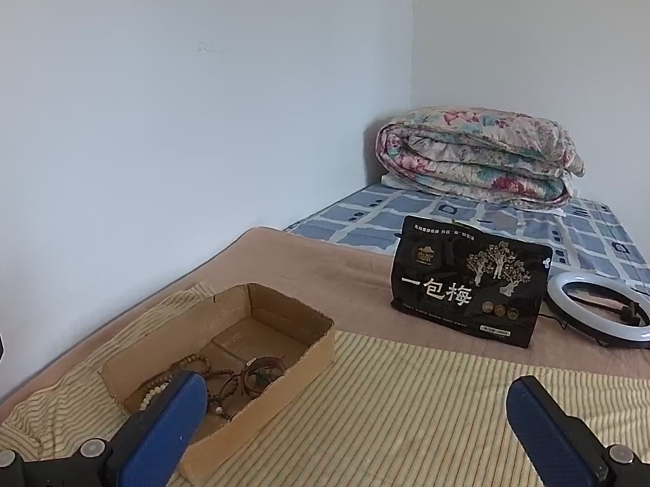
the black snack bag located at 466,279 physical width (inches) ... 6.0
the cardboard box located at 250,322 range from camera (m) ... 0.521
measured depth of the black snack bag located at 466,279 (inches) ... 20.5
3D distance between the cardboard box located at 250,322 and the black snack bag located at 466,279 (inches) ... 12.9
